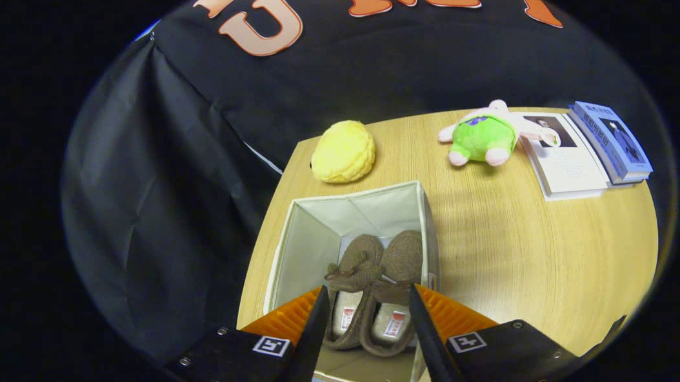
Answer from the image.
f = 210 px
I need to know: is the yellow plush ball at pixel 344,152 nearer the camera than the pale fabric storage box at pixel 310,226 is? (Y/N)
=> N
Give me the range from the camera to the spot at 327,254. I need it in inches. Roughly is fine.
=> Estimated at 13in.
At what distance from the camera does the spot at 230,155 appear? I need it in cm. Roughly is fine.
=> Depth: 82cm.
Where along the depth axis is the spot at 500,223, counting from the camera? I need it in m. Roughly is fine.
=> That's 0.29m.
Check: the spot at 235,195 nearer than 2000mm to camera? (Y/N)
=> Y
